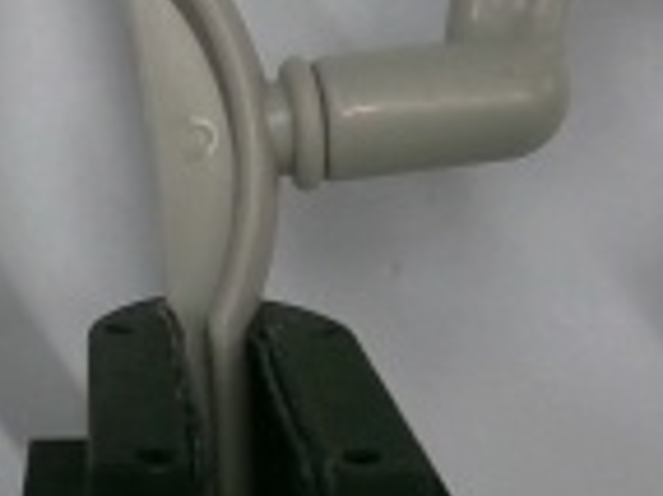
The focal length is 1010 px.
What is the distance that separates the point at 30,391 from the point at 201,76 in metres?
0.05

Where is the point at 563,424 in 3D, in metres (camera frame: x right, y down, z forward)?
(0.027, 0.021, 0.128)

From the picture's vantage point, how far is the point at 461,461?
0.12 m

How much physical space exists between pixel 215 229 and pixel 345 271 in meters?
0.04

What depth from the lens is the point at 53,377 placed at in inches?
4.58

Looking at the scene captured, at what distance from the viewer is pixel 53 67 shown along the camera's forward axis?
0.12 meters

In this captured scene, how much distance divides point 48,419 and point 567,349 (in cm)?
6.3

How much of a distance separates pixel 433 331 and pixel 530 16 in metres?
0.04

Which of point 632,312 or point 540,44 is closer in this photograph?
point 540,44

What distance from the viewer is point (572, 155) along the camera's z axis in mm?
133

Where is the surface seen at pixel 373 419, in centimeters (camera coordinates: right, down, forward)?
(0.3, 1.3, 7.7)

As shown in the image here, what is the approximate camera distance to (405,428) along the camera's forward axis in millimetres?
77

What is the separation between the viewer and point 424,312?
0.13 metres

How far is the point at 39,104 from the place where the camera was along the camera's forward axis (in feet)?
0.40

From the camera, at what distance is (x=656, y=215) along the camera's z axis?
0.14 meters

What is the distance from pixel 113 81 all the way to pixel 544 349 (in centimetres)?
6.2

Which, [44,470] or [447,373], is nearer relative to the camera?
[44,470]

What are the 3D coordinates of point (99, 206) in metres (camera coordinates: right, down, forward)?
(-0.028, -0.005, 0.121)

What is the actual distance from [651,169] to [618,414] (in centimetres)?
3.1

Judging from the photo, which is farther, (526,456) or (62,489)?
(526,456)

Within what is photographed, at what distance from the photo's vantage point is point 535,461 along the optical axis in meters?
0.13
